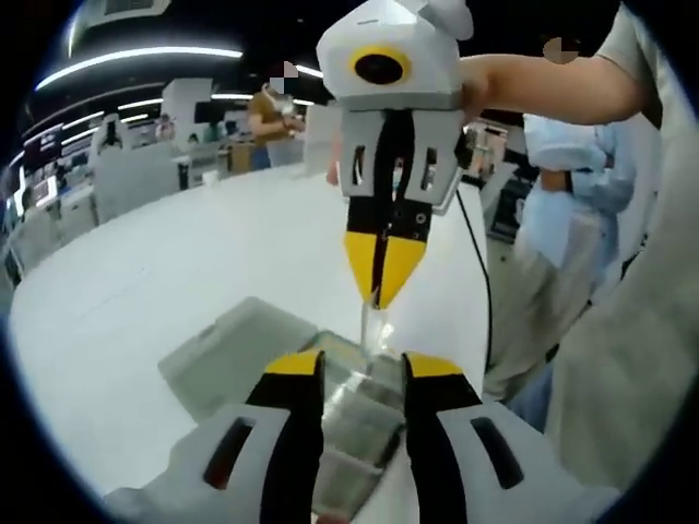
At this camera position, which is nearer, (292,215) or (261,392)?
(261,392)

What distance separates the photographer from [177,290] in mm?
299

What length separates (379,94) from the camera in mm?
109

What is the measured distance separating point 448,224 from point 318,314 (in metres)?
0.536

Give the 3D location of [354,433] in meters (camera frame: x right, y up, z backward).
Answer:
(-0.005, -0.172, -0.172)

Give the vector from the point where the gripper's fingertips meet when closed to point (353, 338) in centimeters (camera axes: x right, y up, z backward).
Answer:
(-0.6, -5.7, -15.6)

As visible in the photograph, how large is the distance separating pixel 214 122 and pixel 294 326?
4.024 metres

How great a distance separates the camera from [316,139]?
3.510 feet

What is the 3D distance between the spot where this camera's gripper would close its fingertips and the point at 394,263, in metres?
0.051

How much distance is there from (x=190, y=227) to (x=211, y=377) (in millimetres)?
490

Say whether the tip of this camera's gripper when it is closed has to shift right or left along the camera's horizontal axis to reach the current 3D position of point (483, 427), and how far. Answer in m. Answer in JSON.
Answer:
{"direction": "right", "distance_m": 0.040}

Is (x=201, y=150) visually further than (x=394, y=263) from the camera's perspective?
Yes

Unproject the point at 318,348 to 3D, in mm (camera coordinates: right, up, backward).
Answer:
(-44, -99, -226)

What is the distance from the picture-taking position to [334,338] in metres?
0.228

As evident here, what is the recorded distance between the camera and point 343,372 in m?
0.229

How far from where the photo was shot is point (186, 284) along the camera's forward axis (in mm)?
317

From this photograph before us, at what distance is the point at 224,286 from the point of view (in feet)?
1.088

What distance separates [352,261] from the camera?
0.141m

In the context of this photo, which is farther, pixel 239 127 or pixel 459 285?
pixel 239 127

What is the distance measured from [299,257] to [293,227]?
144 millimetres

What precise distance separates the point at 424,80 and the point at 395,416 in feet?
0.738

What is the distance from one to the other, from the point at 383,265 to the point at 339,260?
12.27 inches

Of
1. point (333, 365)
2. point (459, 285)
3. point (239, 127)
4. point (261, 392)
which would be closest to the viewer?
point (261, 392)

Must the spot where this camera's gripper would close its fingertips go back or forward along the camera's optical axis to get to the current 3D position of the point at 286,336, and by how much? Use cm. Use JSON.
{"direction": "forward", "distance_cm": 12.3}

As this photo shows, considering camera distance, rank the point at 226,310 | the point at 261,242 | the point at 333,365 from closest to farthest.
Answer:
the point at 333,365 < the point at 226,310 < the point at 261,242

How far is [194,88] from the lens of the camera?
2.605 meters

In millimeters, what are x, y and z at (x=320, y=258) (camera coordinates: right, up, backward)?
(-76, -8, -440)
